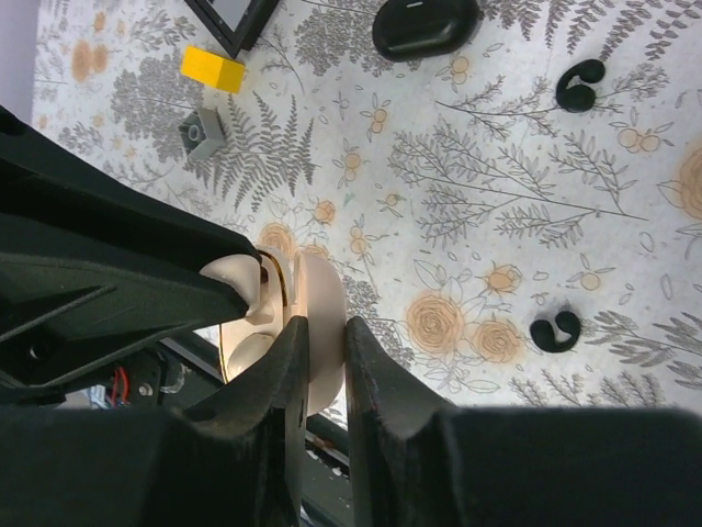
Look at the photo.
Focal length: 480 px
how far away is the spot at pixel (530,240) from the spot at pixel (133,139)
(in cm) They're about 41.0 cm apart.
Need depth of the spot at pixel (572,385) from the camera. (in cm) 27.4 cm.
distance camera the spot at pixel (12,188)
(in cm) 13.0 cm from the camera.
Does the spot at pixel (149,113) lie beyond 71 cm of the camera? no
